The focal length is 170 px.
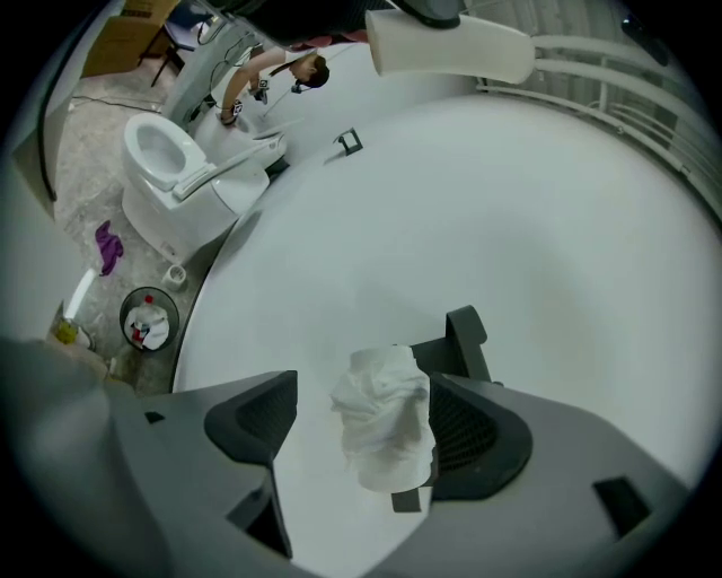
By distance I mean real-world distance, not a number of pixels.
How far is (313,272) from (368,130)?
4.043 feet

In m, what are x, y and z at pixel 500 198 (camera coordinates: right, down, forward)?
(0.262, -0.170, 0.247)

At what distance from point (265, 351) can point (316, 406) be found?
0.162 m

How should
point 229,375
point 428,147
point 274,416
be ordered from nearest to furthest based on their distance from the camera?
point 274,416
point 229,375
point 428,147

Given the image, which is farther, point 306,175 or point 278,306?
point 306,175

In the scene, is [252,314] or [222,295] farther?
[222,295]

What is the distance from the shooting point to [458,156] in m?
0.371

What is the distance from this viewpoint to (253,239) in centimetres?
62.9

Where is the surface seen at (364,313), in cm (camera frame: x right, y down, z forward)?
(0.6, 3.8, 25.8)

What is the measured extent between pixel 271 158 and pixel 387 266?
1.307 metres

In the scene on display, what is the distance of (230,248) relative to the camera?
726 millimetres

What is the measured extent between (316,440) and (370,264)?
0.950 feet

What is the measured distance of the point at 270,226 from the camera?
2.026 feet

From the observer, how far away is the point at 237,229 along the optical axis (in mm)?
853

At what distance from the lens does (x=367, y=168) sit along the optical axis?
534 millimetres

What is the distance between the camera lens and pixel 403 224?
31.3 centimetres

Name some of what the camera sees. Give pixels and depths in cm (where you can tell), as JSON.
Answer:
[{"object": "black wall holder", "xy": [466, 332], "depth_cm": 11.2}, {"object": "new white paper roll", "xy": [386, 417]}]

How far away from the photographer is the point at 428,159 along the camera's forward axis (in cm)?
41.6
